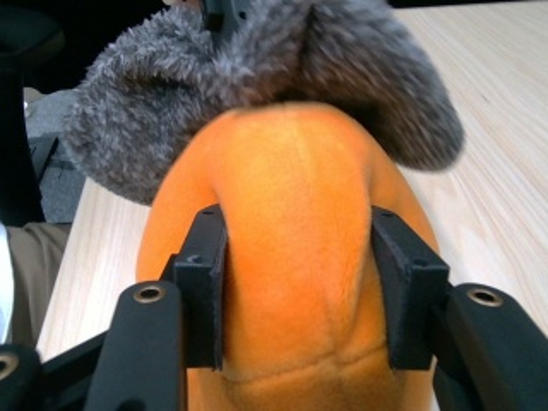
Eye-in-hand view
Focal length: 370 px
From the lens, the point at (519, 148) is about 12 inches away.
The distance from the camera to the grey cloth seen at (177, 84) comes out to 5 inches.
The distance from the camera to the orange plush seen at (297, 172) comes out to 3 inches.
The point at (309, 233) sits 3 inches from the camera.
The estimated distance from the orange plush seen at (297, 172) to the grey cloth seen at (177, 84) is 3 inches.
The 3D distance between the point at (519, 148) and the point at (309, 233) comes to 11 inches.
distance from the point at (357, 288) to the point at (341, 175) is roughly 1 inch
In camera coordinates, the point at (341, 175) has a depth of 3 inches.
